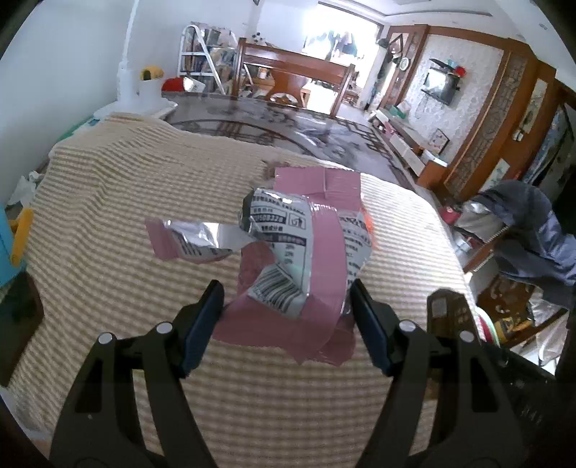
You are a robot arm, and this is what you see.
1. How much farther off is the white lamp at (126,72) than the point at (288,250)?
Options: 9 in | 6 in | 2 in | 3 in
9 in
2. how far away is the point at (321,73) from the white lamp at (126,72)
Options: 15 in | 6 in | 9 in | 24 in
24 in
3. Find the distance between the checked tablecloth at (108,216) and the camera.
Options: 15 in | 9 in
9 in
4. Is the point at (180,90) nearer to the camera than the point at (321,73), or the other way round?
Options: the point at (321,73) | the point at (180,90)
the point at (321,73)
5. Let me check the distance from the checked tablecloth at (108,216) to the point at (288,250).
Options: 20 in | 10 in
10 in
